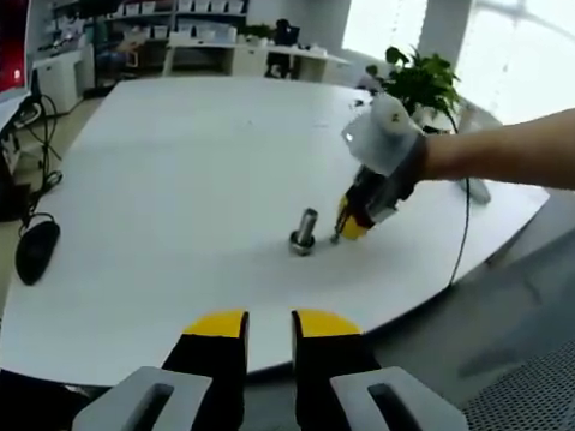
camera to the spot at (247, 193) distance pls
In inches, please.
I'd say 17.3 inches.

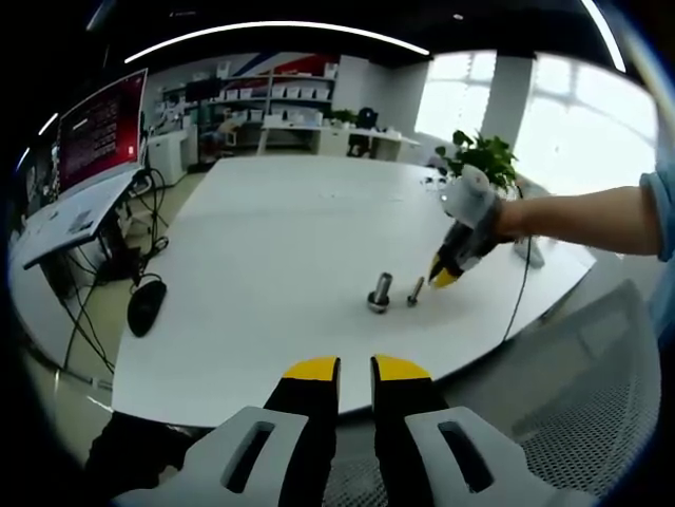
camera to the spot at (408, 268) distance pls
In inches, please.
I'd say 18.1 inches.

